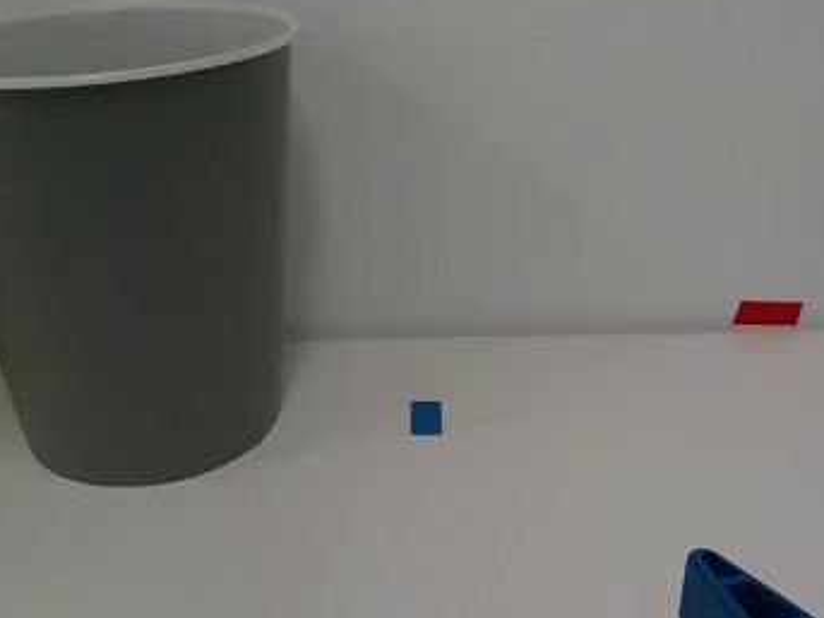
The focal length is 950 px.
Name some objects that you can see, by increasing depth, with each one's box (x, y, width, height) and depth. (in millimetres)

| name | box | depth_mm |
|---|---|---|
| small blue square | [411, 399, 31, 39] | 577 |
| red piece | [733, 301, 72, 26] | 655 |

